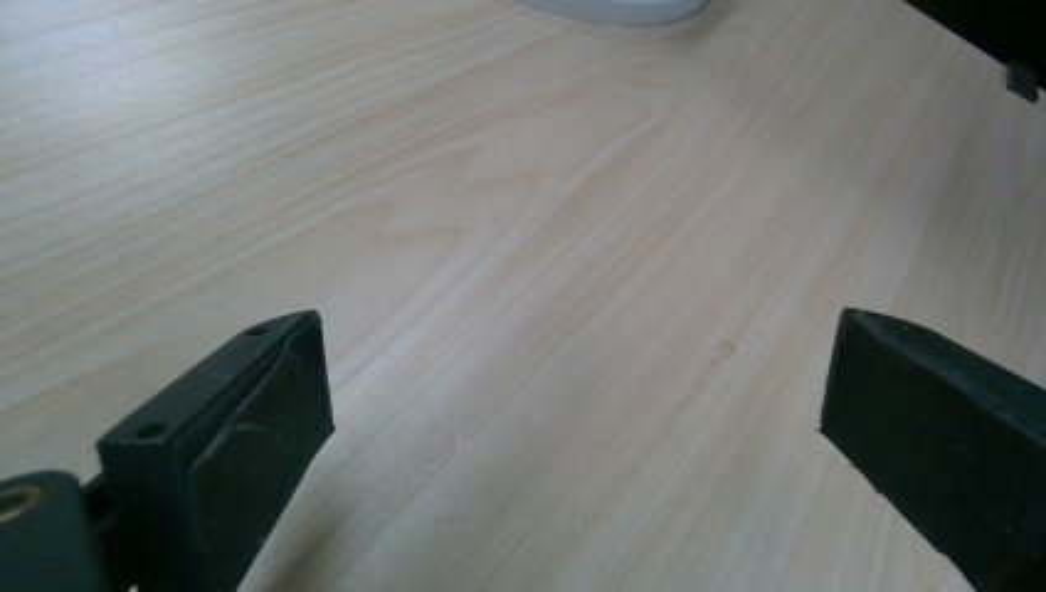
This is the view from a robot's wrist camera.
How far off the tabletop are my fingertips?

about 3.8 cm

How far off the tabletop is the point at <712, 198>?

about 0.0 cm

